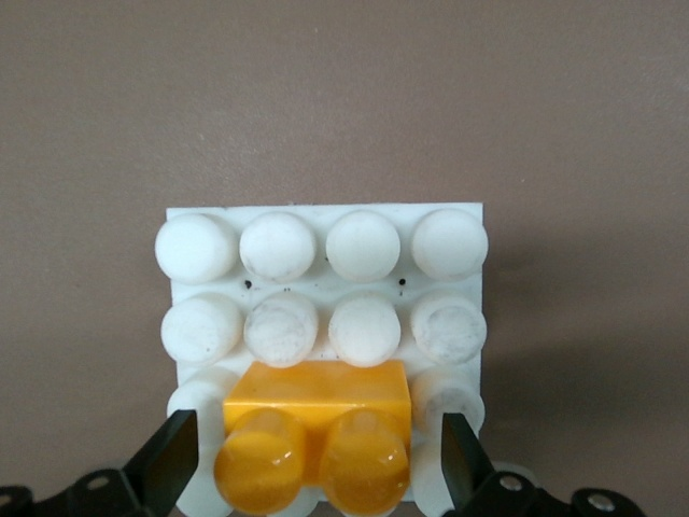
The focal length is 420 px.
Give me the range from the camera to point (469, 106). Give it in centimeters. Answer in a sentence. The distance from the camera to point (469, 106) comes out to 16.6 cm.
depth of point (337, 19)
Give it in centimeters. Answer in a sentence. In camera coordinates, point (337, 19) has a depth of 16.4 cm.
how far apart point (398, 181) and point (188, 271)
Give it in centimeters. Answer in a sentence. The estimated distance from point (188, 271) to point (398, 181) is 9.0 cm.
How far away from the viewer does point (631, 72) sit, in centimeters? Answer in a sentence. From where the picture was taken, point (631, 72) is about 16.3 cm away.
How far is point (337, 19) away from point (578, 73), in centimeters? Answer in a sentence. Between point (337, 19) and point (578, 73), the distance is 9.8 cm.
